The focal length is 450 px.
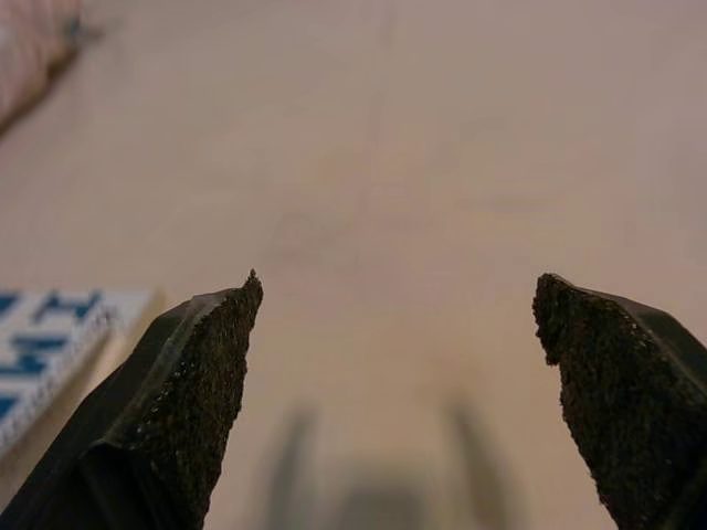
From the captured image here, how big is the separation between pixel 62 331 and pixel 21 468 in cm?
7.4

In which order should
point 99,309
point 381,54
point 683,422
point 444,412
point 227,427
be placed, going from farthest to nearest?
point 381,54, point 99,309, point 444,412, point 227,427, point 683,422

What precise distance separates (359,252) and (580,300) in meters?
0.181

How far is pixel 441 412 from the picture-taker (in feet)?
0.627

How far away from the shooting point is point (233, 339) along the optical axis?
91mm

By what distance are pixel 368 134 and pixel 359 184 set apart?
6.2 centimetres

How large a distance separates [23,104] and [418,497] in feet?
1.821

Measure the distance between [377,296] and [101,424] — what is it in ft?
0.608

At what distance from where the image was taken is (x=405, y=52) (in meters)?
0.439

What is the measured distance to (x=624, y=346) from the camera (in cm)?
7.4

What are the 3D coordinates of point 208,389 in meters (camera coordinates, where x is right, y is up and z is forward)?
(-0.024, -0.022, 0.077)

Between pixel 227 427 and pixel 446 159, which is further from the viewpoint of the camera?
pixel 446 159

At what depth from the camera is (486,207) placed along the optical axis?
0.896 feet

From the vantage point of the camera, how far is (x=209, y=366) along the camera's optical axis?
77 millimetres

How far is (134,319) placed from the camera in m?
0.251

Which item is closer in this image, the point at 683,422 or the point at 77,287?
the point at 683,422

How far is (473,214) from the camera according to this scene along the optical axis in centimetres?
27.0

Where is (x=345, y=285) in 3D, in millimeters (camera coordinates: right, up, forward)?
(-4, -13, 248)

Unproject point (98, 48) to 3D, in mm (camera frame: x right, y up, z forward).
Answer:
(-326, 277, 576)

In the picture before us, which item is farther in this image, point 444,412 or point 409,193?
point 409,193

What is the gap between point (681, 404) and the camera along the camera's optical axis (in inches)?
2.40

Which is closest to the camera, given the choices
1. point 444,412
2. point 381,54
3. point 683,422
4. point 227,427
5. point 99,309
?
point 683,422
